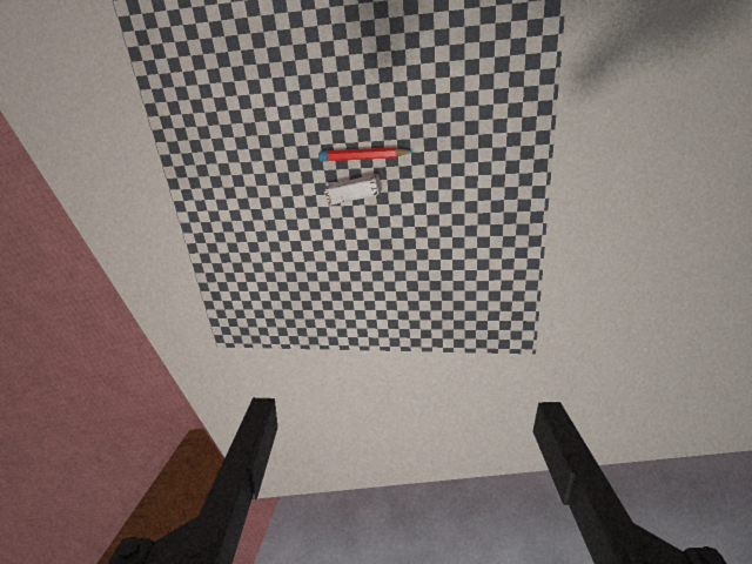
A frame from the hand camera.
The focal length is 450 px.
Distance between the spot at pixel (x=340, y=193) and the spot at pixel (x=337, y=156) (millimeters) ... 33
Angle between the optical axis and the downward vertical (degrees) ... 29
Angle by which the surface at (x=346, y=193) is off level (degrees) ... 1
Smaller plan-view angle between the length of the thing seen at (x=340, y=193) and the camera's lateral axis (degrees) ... 15
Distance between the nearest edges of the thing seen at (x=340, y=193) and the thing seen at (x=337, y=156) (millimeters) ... 15
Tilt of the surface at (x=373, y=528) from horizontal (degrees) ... 90
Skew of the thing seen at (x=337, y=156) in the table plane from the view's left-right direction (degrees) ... 5
